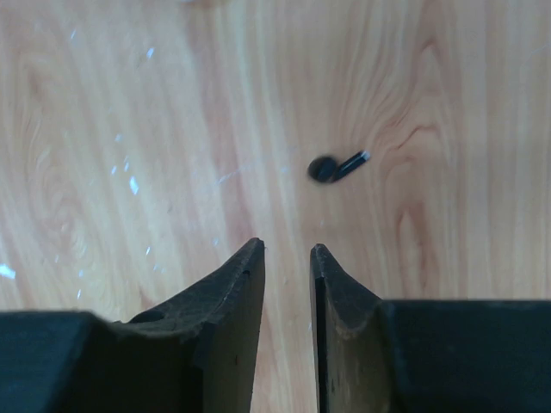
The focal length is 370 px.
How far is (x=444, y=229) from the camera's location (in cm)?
19.5

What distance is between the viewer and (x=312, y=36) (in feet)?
0.587

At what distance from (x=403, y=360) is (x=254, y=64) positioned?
17.6cm

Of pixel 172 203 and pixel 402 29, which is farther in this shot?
pixel 172 203

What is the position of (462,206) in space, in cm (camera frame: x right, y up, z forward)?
(10.0, 0.0, 19.1)

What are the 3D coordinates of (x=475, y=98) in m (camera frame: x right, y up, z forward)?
(0.100, 0.054, 0.177)

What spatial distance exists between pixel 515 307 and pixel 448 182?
172 mm

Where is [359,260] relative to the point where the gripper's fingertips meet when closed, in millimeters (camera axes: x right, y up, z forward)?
(43, -13, 56)

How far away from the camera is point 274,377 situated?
9.11 inches

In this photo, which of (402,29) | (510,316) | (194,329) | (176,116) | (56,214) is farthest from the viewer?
(56,214)

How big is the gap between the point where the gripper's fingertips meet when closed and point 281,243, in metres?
0.059

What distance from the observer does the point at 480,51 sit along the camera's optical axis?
17.1 cm

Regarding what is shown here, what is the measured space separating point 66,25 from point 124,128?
5.7 centimetres

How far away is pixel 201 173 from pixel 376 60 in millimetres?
107

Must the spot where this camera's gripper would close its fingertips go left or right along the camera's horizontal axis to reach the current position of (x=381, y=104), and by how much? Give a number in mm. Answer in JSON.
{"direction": "right", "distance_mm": 49}

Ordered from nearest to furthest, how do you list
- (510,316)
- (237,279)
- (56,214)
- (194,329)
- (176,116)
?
(510,316), (194,329), (237,279), (176,116), (56,214)

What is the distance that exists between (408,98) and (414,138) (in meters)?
0.021

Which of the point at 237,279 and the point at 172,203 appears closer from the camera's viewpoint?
the point at 237,279

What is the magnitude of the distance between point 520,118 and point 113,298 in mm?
248

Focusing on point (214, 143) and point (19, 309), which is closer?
point (214, 143)

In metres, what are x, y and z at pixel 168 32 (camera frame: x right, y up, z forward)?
(-0.053, 0.087, 0.186)

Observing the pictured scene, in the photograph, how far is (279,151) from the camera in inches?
7.68

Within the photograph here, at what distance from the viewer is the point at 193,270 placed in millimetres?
219

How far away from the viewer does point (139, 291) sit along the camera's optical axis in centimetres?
22.6

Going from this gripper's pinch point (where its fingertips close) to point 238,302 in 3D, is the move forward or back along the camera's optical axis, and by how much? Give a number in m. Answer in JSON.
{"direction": "back", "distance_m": 0.052}

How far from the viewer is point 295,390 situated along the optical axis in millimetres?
232

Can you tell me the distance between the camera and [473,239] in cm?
19.5
